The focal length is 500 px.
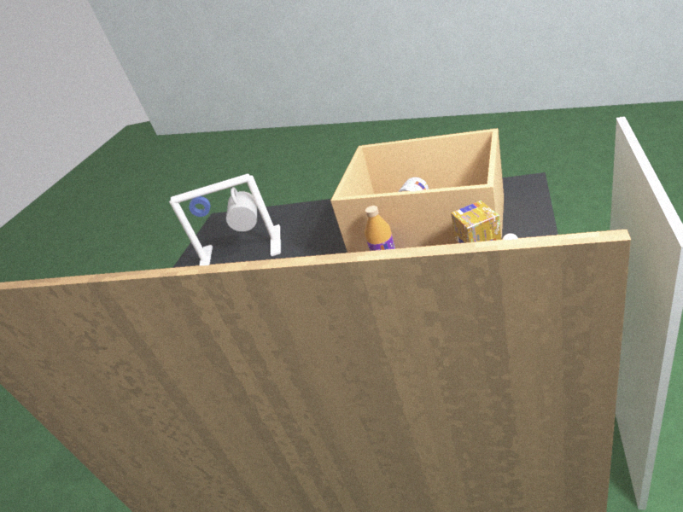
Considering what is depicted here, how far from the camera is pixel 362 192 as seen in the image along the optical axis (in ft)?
4.853

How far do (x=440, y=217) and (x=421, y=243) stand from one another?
10.0 cm

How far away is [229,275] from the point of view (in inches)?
28.80

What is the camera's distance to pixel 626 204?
1370 millimetres

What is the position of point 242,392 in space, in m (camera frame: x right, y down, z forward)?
(-0.181, 0.250, 0.920)

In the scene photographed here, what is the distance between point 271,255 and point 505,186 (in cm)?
74.8

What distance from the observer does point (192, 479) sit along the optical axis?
47.46 inches

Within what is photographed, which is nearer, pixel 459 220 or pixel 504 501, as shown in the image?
pixel 504 501

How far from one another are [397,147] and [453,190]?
1.134ft

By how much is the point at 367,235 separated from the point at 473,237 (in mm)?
272

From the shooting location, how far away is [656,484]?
158.5 centimetres

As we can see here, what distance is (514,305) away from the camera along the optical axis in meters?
0.656

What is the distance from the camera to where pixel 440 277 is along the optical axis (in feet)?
2.140

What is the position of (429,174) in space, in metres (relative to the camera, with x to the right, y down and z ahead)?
(0.262, -0.242, 1.487)

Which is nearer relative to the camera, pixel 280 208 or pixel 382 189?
pixel 382 189

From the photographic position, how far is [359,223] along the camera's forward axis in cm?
130.7

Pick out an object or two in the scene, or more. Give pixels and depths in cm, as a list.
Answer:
- mug (241, 211): 149.6 cm

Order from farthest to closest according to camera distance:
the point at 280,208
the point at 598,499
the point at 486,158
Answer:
the point at 280,208 > the point at 486,158 > the point at 598,499
